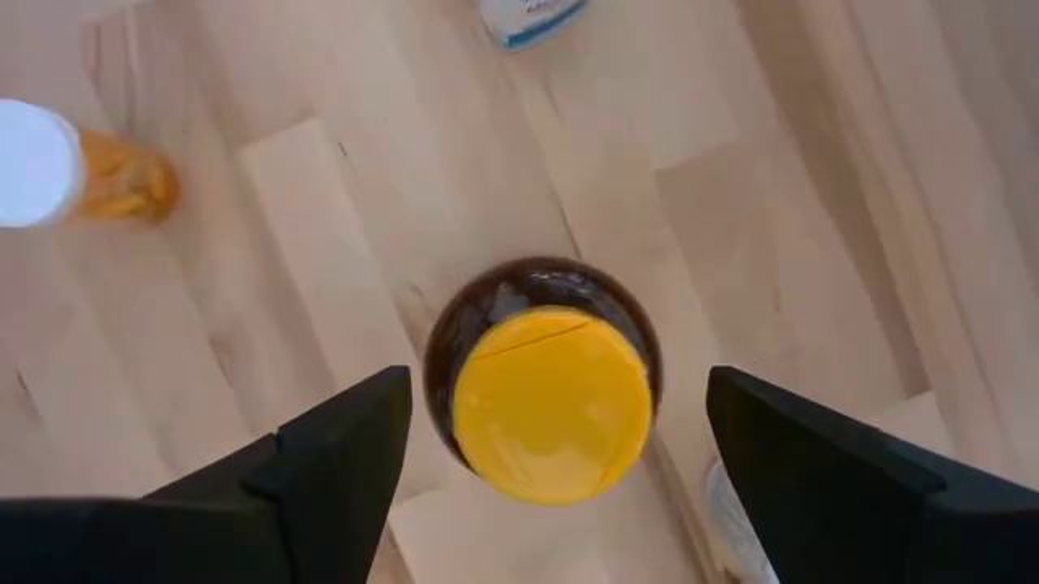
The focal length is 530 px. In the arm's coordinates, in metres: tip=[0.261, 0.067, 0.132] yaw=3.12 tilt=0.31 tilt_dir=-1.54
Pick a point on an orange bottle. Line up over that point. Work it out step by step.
Orange bottle: pixel (73, 171)
Spot straight below the gripper: (566, 384)
Error right in the picture ≈ -0.170 m
Error up in the picture ≈ 0.058 m
Picture right, in the arm's axes = (cos(yaw), sin(yaw)) = (cos(3.12), sin(3.12)) = (-1.000, 0.022)
Picture up, in the arm's axes = (-sin(yaw), cos(yaw)) = (-0.022, -1.000)
Move = error right × picture right + error up × picture up = -0.170 × (-1.000, 0.022) + 0.058 × (-0.022, -1.000) = (0.169, -0.062) m
Goal = tip + move = (0.261, 0.067) + (0.169, -0.062) = (0.430, 0.005) m
Distance to move = √(0.169² + (-0.062)²) = 0.180 m
Lined up before moving (within 0.02 m)? 0.180 ≥ 0.02, so no
